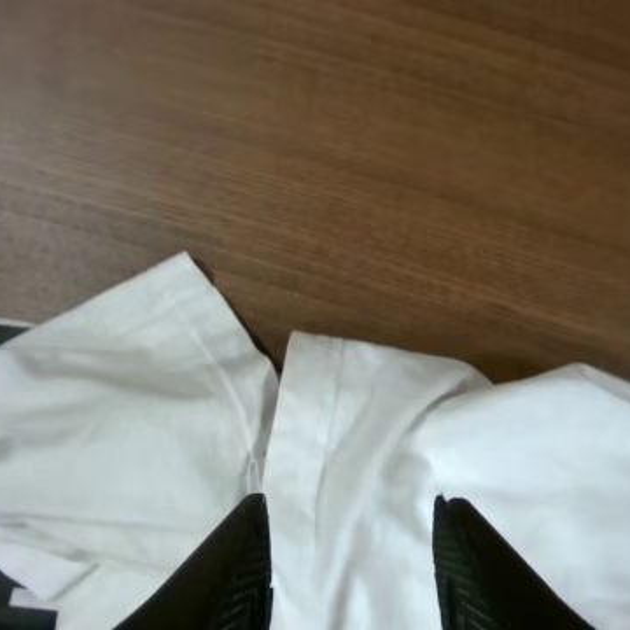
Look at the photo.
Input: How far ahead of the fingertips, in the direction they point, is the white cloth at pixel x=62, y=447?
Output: 113 millimetres.
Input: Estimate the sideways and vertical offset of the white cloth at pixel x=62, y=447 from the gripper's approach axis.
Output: 124 millimetres to the left, then 73 millimetres down.
